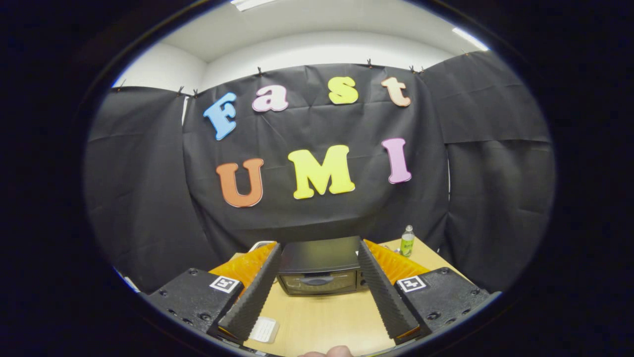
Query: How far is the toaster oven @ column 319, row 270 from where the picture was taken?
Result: roughly 43.3 cm
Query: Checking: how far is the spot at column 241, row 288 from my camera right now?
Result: roughly 6.4 cm
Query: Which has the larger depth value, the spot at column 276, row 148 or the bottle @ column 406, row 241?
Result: the spot at column 276, row 148
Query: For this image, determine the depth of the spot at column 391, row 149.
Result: roughly 89.8 cm
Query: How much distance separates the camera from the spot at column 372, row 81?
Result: roughly 94.3 cm
